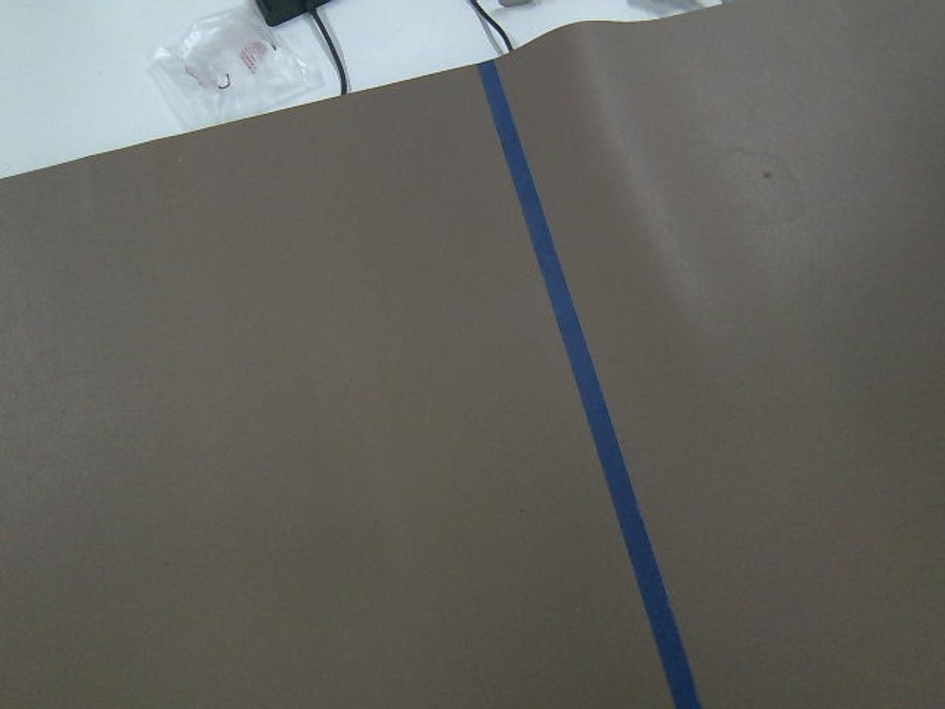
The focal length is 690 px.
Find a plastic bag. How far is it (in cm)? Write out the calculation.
Position in the image: (228, 73)
Edges: (168, 104), (278, 42)
Apparent size = √((278 - 168)² + (104 - 42)²) = 126 px
Physical size ≈ 9.8 cm
Distance = focal length × physical size / apparent size = 690 × 9.8 / 126 = 53.7 cm
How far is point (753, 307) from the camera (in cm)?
32.6
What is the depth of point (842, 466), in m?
0.297
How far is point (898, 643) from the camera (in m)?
0.271
